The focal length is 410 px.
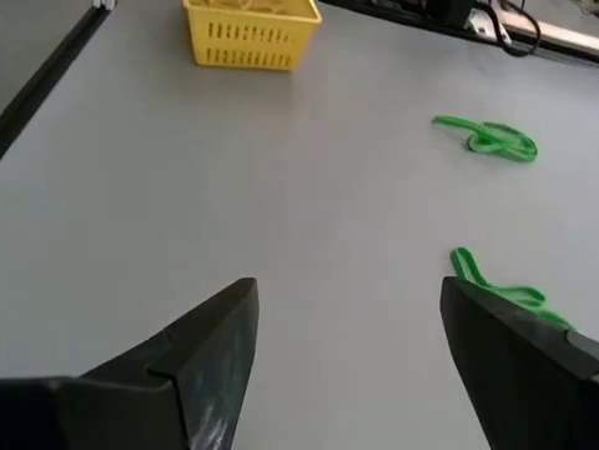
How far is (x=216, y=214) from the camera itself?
260mm

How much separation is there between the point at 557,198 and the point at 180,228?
319 millimetres

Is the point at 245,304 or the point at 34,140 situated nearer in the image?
the point at 245,304

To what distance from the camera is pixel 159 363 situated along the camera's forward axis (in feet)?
0.205

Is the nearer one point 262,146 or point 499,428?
point 499,428

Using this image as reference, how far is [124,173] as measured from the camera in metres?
0.264

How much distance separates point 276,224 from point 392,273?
81 mm

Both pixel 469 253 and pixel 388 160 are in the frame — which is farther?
pixel 388 160

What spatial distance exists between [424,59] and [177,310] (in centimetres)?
39.3

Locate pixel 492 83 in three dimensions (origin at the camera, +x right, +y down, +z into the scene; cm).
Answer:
(22.2, -16.3, 46.0)

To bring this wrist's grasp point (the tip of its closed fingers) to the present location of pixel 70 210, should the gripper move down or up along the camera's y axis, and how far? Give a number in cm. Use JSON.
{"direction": "up", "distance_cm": 2.8}

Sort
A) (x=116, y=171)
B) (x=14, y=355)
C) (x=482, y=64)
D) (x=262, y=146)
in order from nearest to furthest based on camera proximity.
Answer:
1. (x=14, y=355)
2. (x=116, y=171)
3. (x=262, y=146)
4. (x=482, y=64)

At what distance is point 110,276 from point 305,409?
122 millimetres

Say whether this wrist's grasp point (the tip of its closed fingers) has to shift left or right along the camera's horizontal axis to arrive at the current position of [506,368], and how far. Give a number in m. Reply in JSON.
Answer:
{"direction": "right", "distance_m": 0.026}

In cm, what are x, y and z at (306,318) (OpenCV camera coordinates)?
(0.4, 5.2, 22.8)

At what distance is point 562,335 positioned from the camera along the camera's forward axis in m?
0.071

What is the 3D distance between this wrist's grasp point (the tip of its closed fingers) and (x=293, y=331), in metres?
0.121

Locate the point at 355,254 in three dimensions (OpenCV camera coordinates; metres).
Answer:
(0.036, 0.019, 0.264)

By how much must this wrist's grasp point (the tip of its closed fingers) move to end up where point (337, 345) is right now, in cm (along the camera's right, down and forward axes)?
(0.6, 4.7, 11.3)

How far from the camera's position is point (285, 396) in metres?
0.200

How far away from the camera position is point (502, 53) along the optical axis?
51.9 centimetres

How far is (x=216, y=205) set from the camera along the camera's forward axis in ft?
0.866

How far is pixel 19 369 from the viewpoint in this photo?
183 mm

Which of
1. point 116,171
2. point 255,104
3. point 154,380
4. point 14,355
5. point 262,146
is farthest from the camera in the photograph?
point 255,104

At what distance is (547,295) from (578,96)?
34.4 cm

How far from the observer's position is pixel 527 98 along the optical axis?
1.495 ft

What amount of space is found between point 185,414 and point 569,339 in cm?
6.6
